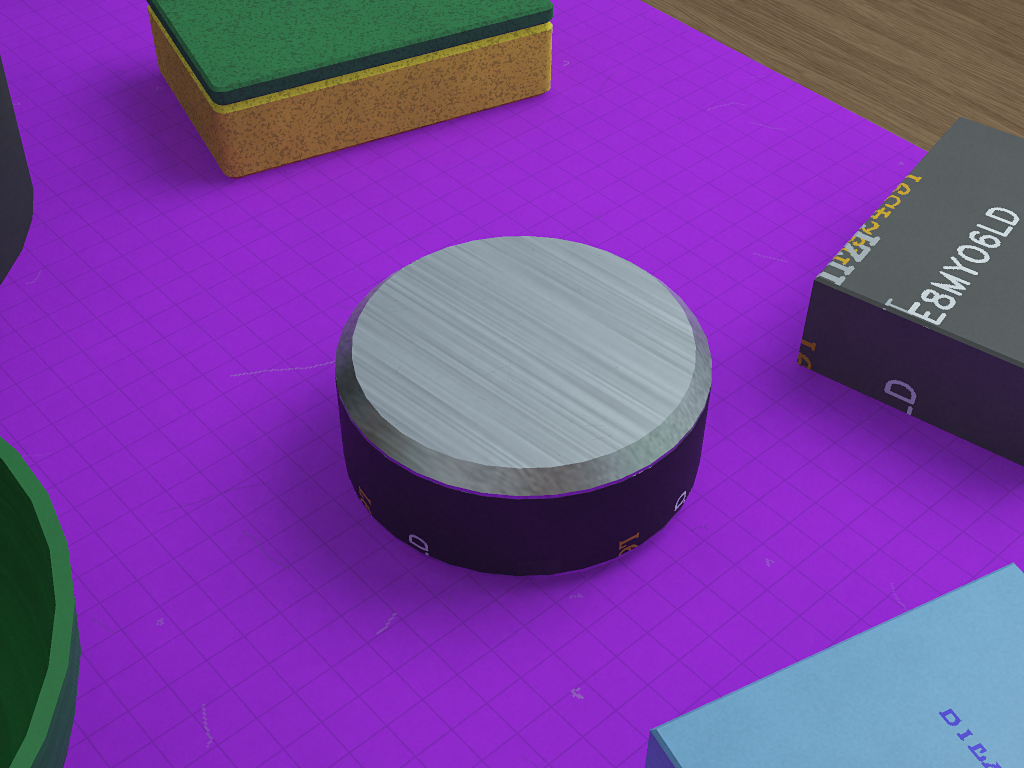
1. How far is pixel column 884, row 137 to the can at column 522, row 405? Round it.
0.20m
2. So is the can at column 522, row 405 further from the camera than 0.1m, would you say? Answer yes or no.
yes
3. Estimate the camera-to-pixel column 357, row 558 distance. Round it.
0.31m
